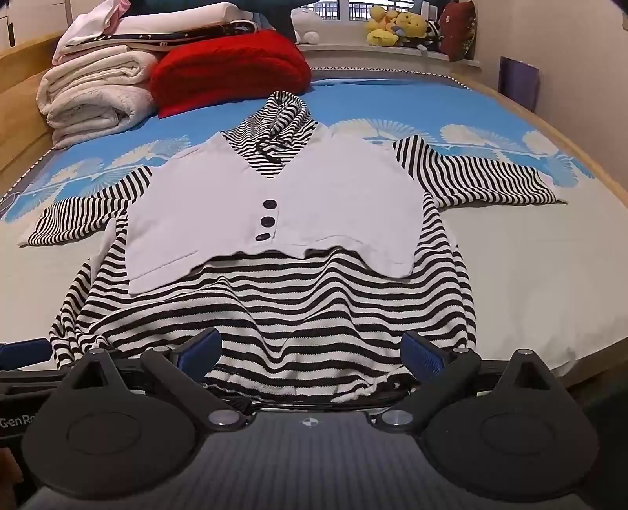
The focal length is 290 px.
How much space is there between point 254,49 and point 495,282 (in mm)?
956

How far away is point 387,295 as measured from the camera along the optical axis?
318 mm

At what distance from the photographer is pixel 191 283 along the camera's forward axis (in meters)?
0.345

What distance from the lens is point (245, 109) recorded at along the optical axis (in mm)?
840

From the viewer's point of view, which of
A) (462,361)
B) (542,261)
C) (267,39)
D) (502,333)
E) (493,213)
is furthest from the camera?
(267,39)

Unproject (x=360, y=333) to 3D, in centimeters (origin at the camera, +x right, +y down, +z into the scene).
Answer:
(4.7, 6.7, 27.7)

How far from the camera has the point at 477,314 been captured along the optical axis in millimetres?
293

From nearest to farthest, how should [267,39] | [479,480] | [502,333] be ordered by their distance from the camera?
[479,480]
[502,333]
[267,39]

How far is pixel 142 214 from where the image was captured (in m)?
0.447

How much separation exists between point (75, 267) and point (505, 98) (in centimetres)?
150.5

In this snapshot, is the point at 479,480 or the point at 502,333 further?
the point at 502,333

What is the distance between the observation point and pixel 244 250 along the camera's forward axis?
36.7 centimetres

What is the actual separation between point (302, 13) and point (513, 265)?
1.516m

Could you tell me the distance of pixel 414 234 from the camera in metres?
0.380

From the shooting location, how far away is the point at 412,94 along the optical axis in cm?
93.6

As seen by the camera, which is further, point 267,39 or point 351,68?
point 351,68

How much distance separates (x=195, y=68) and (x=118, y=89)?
1.057 feet

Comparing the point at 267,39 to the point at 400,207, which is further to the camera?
the point at 267,39

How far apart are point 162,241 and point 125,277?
8.0 centimetres

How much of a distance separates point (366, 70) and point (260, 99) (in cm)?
66.1

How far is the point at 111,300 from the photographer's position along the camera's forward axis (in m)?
0.317

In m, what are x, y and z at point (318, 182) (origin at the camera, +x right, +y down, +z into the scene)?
(0.012, -0.139, 0.490)

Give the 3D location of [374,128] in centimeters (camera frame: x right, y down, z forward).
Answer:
(15.9, -34.5, 67.9)
